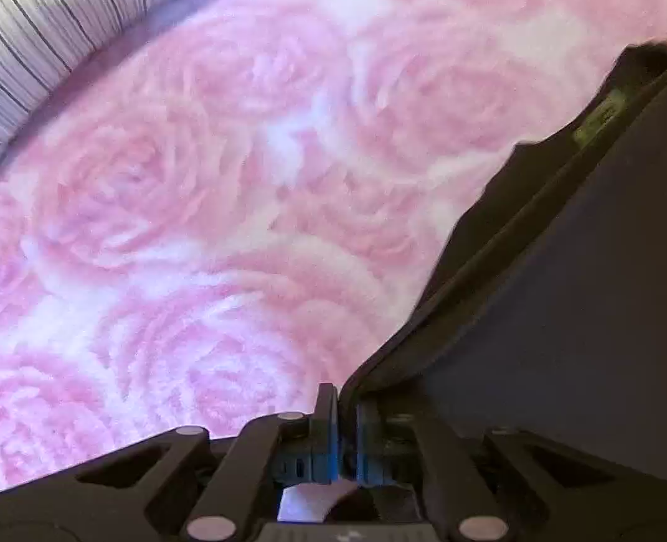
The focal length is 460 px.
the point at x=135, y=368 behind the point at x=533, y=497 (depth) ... 14.9 centimetres
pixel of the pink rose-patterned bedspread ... x=183, y=198
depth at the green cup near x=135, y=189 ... not in view
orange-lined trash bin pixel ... no orange-lined trash bin in this image
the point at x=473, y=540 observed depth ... 5.9 centimetres
